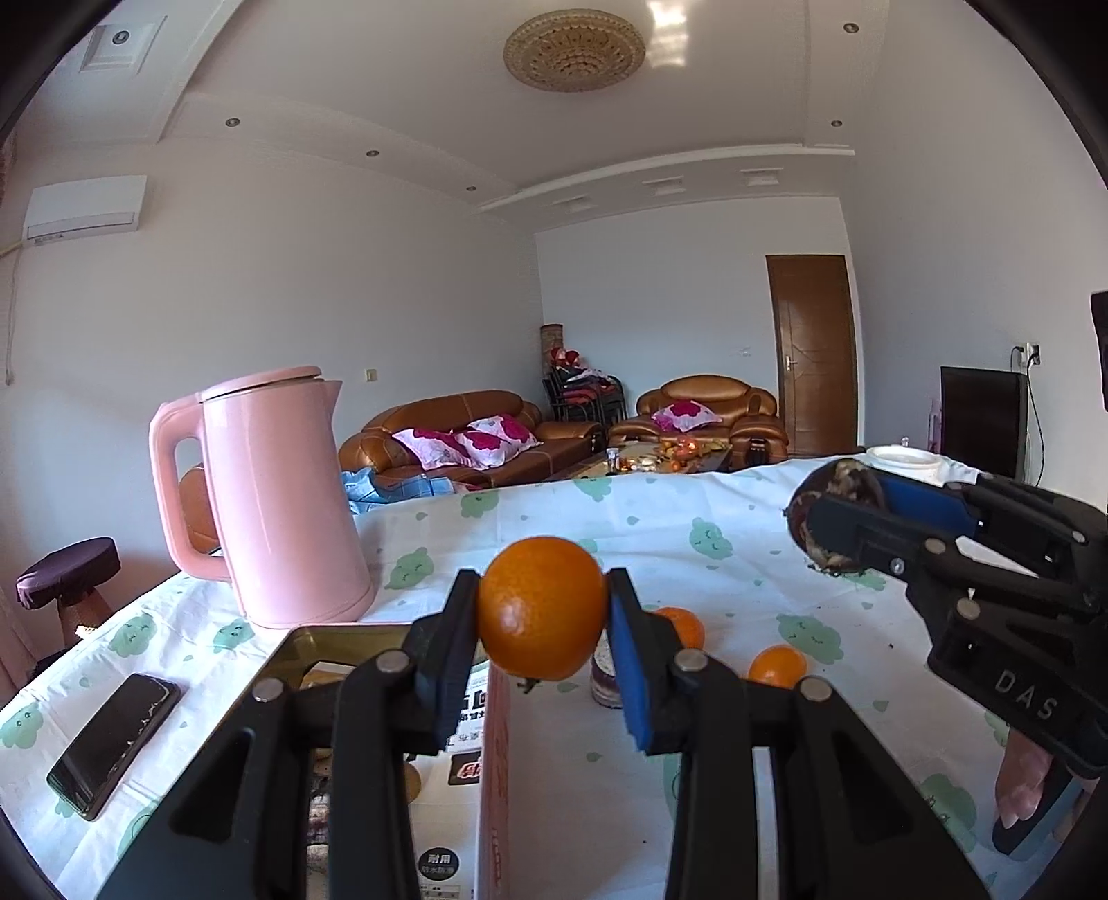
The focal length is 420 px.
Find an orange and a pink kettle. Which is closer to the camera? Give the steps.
Orange: pixel (544, 592), depth ~ 10.0 cm
Pink kettle: pixel (294, 563), depth ~ 30.7 cm
Compare the depths: 10.0 < 30.7
Closer to the camera: orange
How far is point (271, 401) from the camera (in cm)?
28.2
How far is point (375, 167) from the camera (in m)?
2.507
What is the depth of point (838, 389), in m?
3.451
